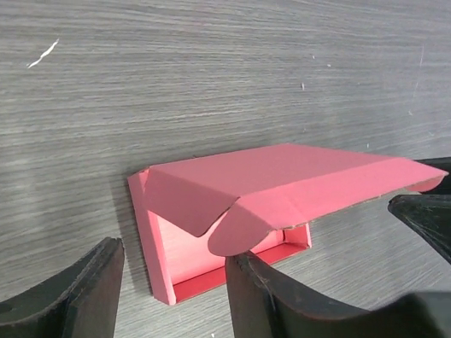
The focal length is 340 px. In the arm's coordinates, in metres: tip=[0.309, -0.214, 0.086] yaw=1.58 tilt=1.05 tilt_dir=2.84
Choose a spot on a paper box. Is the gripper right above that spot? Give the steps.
Paper box: pixel (206, 209)
Spot straight below the gripper: (120, 245)
Gap right in the image ≈ 0.011 m
Gap up in the image ≈ 0.017 m
Image right, in the arm's axes = (cos(yaw), sin(yaw)) = (cos(1.58), sin(1.58)) = (-0.009, 1.000)
Image up, in the arm's axes = (-sin(yaw), cos(yaw)) = (-1.000, -0.009)
Move = gap right × image right + gap up × image up = 0.011 × (-0.009, 1.000) + 0.017 × (-1.000, -0.009) = (-0.017, 0.011) m
Goal = tip + move = (0.309, -0.214) + (-0.017, 0.011) = (0.292, -0.203) m
Length of the move = √((-0.017)² + 0.011²) = 0.02025 m
Lined up (within 0.02 m)? 0.02025 ≥ 0.02, so no
